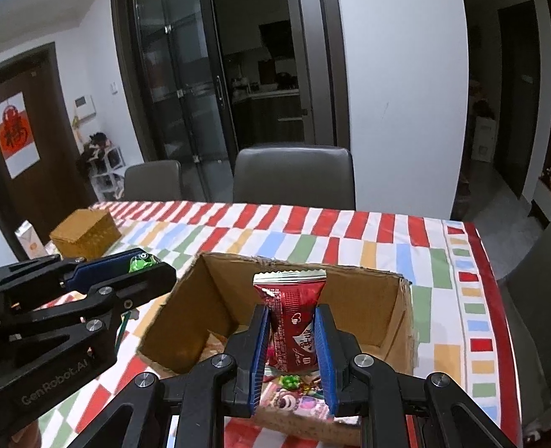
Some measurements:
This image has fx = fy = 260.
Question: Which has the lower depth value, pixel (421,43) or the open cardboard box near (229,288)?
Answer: The open cardboard box near (229,288)

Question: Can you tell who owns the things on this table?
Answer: No, the photo doesn't show who they belong to.

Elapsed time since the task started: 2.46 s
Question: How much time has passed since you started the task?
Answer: 2.46 seconds have passed since the task started.

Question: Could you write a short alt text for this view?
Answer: Black gripper fingers holding a red packet over an open cardboard box on a striped tablecloth.

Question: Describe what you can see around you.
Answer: A table with a striped, colourful cloth stands in a room with white walls and dark-framed doors. An open cardboard box with several items inside sits on it, and black gripper parts reach in from the lower edge and the left. Dark chairs are placed around the table.

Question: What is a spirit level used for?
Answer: It is used to check whether a surface is perfectly horizontal or vertical.

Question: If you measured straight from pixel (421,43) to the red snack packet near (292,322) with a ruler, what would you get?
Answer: 128.2 centimeters

